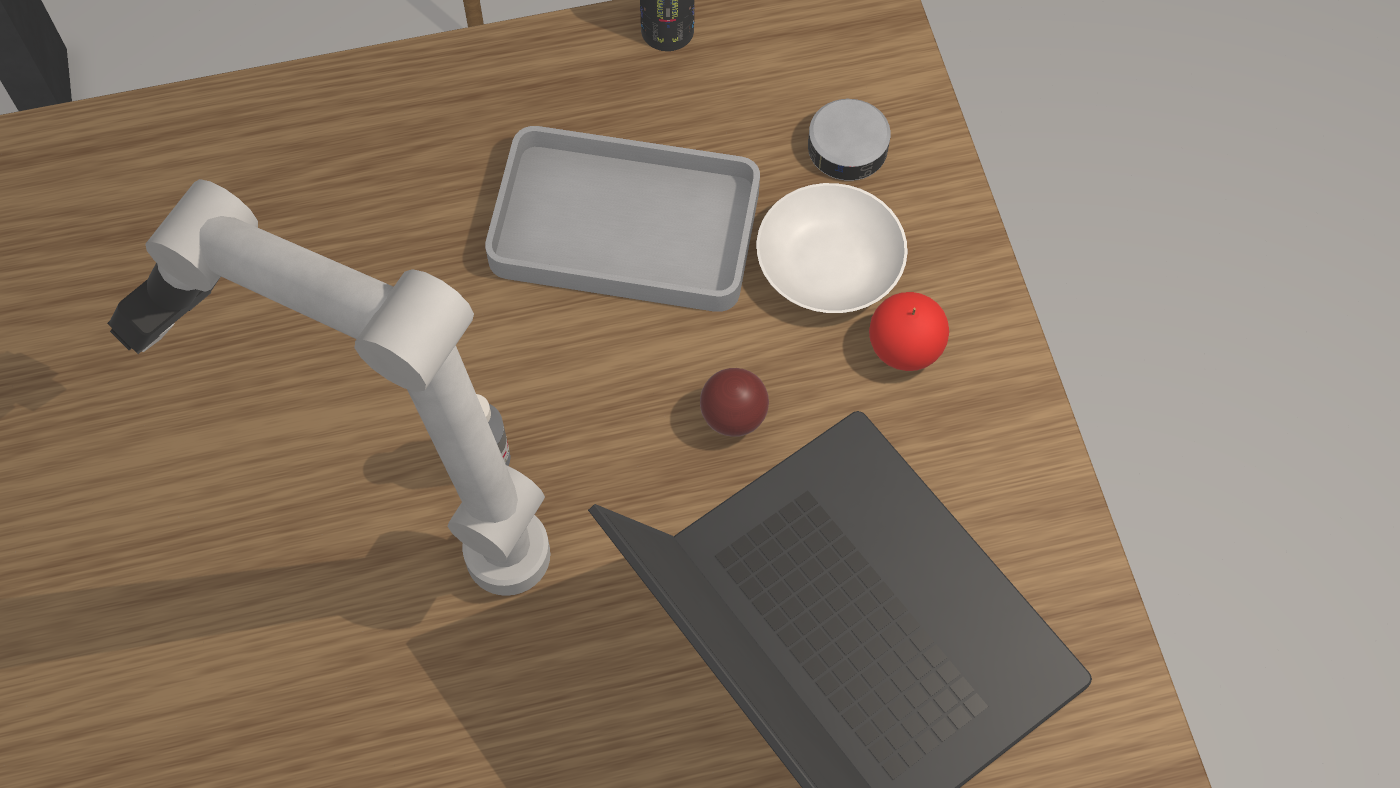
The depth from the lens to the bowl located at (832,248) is 1.78 meters.
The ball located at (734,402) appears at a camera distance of 1.64 meters.
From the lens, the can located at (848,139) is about 1.80 meters away.
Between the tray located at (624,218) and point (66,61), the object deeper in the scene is point (66,61).
